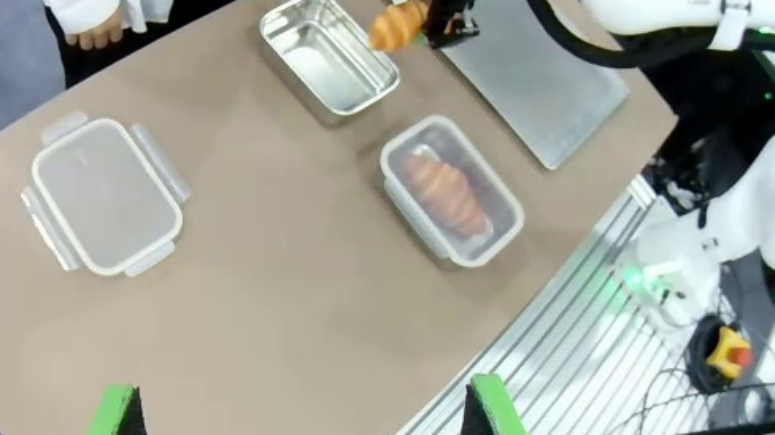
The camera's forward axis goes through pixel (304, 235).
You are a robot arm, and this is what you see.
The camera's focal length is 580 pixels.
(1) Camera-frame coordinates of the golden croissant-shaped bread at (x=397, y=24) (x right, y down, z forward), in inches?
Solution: (4.2, -9.4, 24.4)
